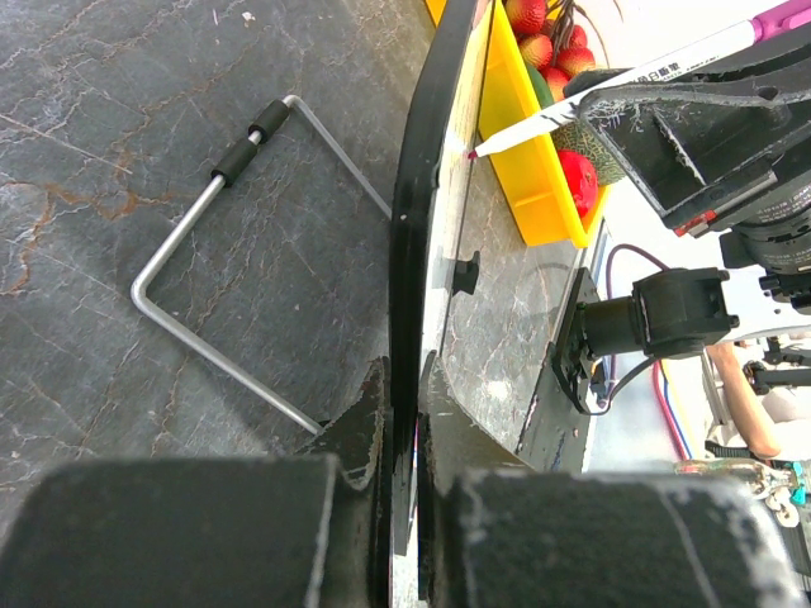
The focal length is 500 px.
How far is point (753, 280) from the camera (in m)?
0.46
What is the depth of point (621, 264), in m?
0.83
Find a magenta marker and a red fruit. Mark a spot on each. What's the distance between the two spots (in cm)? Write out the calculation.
Magenta marker: pixel (719, 47), depth ≈ 20.9 cm
Red fruit: pixel (578, 170), depth ≈ 47.4 cm
Gap in the image plane ≈ 3.4 cm
Depth gap = 47.4 - 20.9 = 26.5 cm
Straight-line distance = √(gap in the image plane² + depth gap²) = √(3.4² + 26.5²) = 26.7 cm
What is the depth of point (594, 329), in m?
0.55
